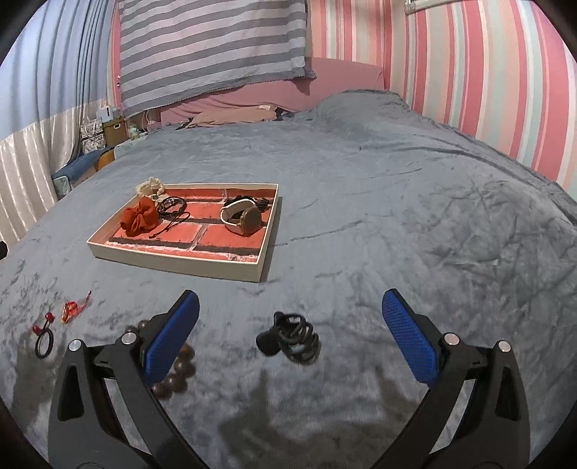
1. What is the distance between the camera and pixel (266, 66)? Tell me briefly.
Estimated at 1.44m.
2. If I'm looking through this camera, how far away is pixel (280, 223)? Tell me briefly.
Approximately 0.40m.
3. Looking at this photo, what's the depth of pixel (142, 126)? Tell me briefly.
That's 1.64m.
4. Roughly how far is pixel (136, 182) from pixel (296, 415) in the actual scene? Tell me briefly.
About 0.73m apart.
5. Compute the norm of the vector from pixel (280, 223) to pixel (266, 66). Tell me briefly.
Roughly 1.67m.
